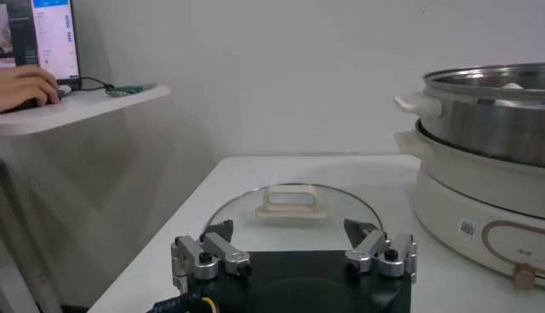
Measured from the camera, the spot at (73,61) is 28 in away.
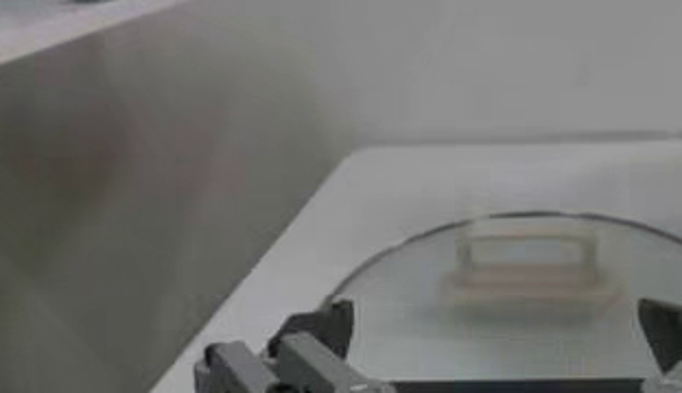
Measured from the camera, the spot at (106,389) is 45 in away.
